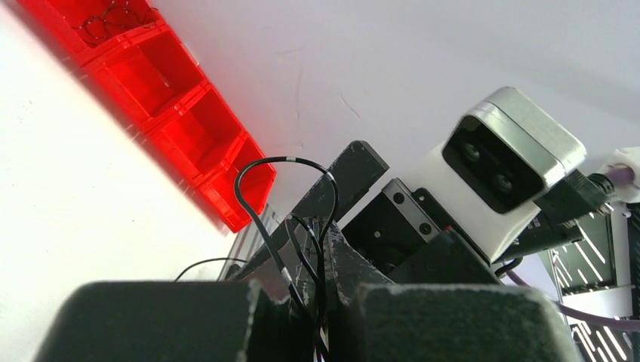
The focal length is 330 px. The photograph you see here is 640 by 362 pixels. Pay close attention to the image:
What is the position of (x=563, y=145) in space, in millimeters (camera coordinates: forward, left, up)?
(125, -92, 15)

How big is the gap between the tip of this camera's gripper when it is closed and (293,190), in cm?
64.9

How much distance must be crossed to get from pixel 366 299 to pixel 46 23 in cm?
59.7

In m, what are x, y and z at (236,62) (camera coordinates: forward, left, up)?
(0.619, 0.167, 0.231)

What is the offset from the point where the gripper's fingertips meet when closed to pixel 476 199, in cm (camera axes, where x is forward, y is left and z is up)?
(1.2, -7.7, 1.1)

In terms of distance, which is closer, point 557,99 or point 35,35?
point 35,35

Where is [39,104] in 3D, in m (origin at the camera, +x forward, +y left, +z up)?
(0.420, 0.370, 0.103)

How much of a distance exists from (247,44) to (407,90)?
0.307m

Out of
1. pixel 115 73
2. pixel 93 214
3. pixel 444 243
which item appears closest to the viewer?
pixel 444 243

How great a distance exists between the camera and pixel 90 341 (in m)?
0.030

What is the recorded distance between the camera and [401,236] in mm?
168

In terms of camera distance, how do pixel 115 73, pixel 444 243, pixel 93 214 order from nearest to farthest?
1. pixel 444 243
2. pixel 93 214
3. pixel 115 73

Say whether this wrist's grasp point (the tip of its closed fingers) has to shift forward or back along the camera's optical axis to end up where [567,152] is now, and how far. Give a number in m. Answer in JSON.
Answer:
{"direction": "back", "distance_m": 0.025}

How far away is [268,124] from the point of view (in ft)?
2.267

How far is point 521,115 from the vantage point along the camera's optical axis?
0.430 feet

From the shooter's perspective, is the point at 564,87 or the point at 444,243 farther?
the point at 564,87

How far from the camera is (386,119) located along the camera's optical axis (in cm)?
64.8

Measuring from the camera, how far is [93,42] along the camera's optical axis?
493 mm

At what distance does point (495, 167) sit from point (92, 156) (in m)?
0.513

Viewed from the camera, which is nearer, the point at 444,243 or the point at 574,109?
the point at 444,243

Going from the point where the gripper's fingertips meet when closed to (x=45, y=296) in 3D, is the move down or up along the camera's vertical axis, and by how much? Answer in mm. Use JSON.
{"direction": "down", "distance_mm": 106}

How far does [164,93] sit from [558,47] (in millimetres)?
687

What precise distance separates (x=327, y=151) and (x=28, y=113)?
1.595ft

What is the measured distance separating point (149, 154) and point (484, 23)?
58.9cm

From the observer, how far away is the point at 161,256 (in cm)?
50.2

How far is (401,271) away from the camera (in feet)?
0.530

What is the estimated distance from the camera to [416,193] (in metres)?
0.172
